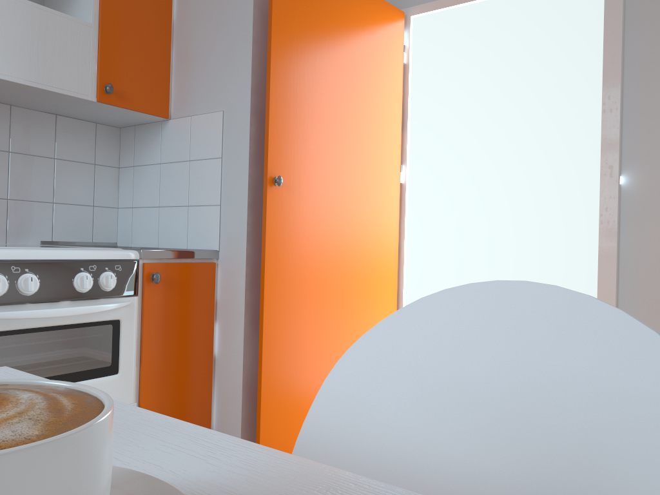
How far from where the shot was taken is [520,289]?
442 millimetres

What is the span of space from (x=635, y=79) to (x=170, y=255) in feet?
6.20

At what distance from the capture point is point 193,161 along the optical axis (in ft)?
7.68

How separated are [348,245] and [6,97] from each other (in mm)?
1444

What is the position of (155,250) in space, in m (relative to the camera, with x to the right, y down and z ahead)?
(-0.55, 0.03, 2.00)

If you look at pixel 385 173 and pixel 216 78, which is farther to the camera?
pixel 385 173

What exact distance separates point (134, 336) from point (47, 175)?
892 mm

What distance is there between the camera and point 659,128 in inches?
84.9

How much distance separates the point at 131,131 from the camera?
8.50 feet

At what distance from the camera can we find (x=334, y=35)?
2358 millimetres

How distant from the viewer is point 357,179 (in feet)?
8.16

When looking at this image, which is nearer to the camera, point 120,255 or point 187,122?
point 120,255

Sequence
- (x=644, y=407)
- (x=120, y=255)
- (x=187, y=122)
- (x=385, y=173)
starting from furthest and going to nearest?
(x=385, y=173) > (x=187, y=122) > (x=120, y=255) > (x=644, y=407)

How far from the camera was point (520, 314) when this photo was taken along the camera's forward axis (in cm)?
43

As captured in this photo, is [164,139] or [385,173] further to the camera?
[385,173]

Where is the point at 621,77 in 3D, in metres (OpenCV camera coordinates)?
(1.19, -0.63, 2.21)

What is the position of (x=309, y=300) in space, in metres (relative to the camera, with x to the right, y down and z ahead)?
(-0.01, 0.24, 2.27)

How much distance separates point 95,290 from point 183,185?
0.71 meters

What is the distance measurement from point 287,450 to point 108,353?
2.57ft

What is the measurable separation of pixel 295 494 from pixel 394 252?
2.47 meters

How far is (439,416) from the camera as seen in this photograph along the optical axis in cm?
47

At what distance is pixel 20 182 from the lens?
2286mm

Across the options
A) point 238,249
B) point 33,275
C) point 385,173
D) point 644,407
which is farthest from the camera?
point 385,173
